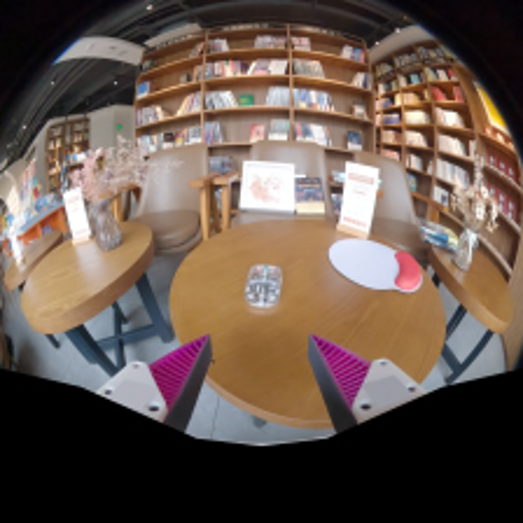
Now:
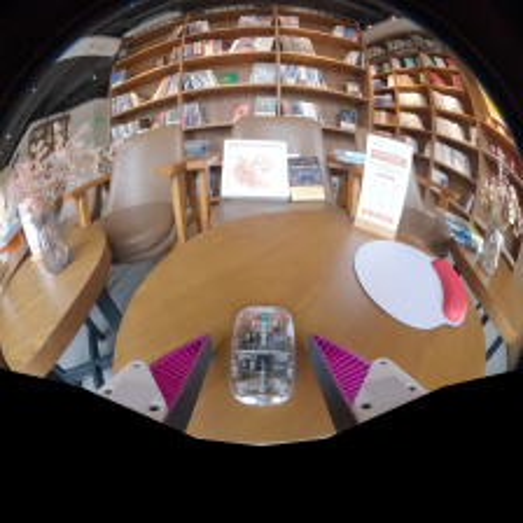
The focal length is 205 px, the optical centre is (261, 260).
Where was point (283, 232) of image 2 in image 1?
[284, 231]
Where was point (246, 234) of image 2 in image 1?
[258, 232]
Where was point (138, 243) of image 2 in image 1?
[171, 239]
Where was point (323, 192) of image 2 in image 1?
[323, 207]
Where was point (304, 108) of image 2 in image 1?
[314, 131]
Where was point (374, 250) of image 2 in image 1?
[347, 244]
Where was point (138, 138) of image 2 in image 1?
[168, 153]
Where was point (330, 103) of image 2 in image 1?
[338, 125]
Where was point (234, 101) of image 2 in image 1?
[251, 122]
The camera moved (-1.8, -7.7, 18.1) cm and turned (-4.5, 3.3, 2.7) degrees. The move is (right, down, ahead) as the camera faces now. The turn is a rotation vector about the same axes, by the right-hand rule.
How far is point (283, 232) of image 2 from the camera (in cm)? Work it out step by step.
In image 1: (284, 231)
Lens distortion: small
Without the rotation = (284, 231) rotated by (4.5, -3.3, -2.7) degrees = (271, 214)
Parallax in y = 214 − 232 = -18 px
Pixels from centre = 214 − 260 = -46 px
Depth = (focal length × move down − pixels from centre × move ahead) / parallax = (205 × (-7.7) − (-46) × 18.1) / (-18) = (-1578.5 − (-832.6)) / (-18) = -745.9 / (-18) = 41.4 cm
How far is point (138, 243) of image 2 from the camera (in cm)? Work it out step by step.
In image 1: (171, 239)
Lens distortion: too large to triangulate
Estimated depth ≈ 62.0 cm
